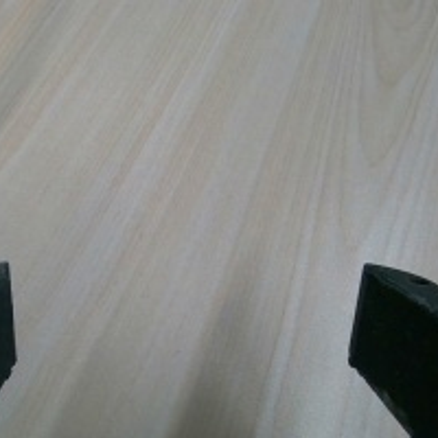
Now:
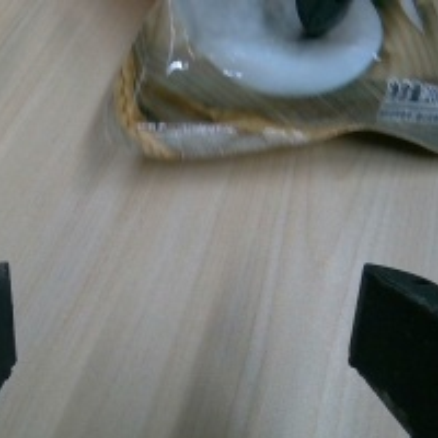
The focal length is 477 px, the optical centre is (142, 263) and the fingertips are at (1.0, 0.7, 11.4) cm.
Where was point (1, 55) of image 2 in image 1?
[38, 35]
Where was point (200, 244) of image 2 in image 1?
[233, 225]
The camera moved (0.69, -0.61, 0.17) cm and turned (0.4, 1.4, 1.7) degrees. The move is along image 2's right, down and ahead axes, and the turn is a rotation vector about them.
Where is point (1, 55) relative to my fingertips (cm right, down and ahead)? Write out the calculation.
Match in image 1: (38, 35)
Lens distortion: small
Corrected for the turn = (38, 35) rotated by (-0.4, -1.4, -1.7) degrees = (19, 41)
Parallax in x = 19 - 1 = 18 px
Pixels from centre = 19 - 142 = -123 px
Depth = (focal length × move right - pixels from centre × move ahead) / parallax = (477 × 0.69 - (-123) × 0.17) / 18 = (329.13 - (-20.91)) / 18 = 350.04 / 18 = 19.4 cm
Right of the camera = (x - centre x) × depth / focal length = (1 - 142) × 19.4 / 477 = -5.7 cm
Down from the camera = (y - centre y) × depth / focal length = (55 - 263) × 19.4 / 477 = -8.5 cm
From the fingertips = (right, down, depth) - fingertips = (-5.7, -8.5, 19.4) - (1.0, 0.7, 11.4) = (-6.7, -9.2, 8.0) cm
Between the fingers? no
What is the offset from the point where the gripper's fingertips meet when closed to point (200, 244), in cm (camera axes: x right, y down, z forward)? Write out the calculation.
Match in image 1: (233, 225)
Lens distortion: small
Corrected for the turn = (233, 225) rotated by (-0.4, -1.4, -1.7) degrees = (220, 226)
Parallax in x = 220 - 200 = 20 px
Pixels from centre = 220 - 142 = 78 px
Depth = (focal length × move right - pixels from centre × move ahead) / parallax = (477 × 0.69 - 78 × 0.17) / 20 = (329.13 - 13.26) / 20 = 315.87 / 20 = 15.8 cm
Right of the camera = (x - centre x) × depth / focal length = (200 - 142) × 15.8 / 477 = 1.9 cm
Down from the camera = (y - centre y) × depth / focal length = (244 - 263) × 15.8 / 477 = -0.6 cm
From the fingertips = (right, down, depth) - fingertips = (1.9, -0.6, 15.8) - (1.0, 0.7, 11.4) = (0.9, -1.3, 4.4) cm
Between the fingers? no
